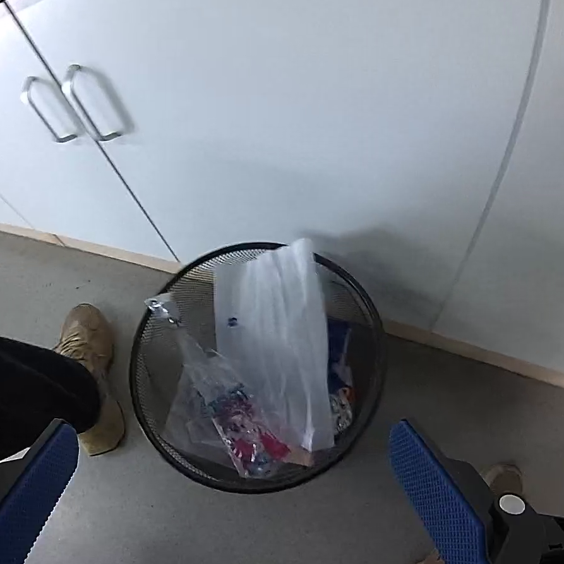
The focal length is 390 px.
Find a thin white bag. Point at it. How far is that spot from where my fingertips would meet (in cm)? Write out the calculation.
Where the fingertips would meet: at (234, 419), depth ≈ 12.9 cm
Thin white bag: at (266, 301), depth ≈ 42.2 cm
Forward = object depth − fingertip depth = 42.2 − 12.9 = 29.3 cm
Right of the fingertips ≈ 3.8 cm
Down from the fingertips ≈ -4.8 cm
Distance = √(forward² + right² + down²) = √(29.3² + 3.8² + (-4.8)²) = 29.9 cm
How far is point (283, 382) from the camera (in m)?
0.406
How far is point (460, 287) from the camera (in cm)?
38.9
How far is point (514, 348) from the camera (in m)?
0.453
